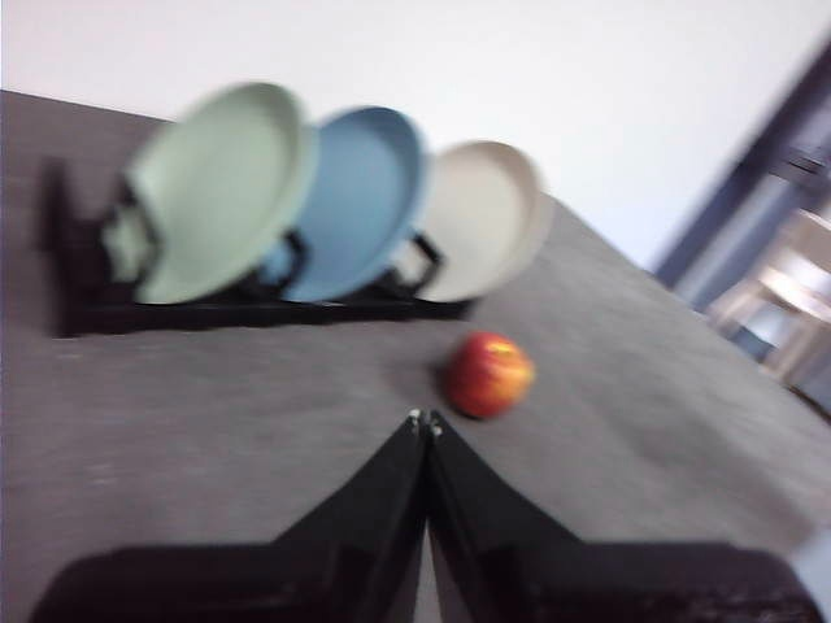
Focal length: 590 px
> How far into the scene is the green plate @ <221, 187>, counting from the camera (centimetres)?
Around 50.0 cm
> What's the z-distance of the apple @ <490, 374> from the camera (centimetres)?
Around 50.9 cm
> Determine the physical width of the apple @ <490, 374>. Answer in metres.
Around 0.081 m
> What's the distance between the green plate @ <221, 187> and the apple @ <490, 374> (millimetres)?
Around 279 mm
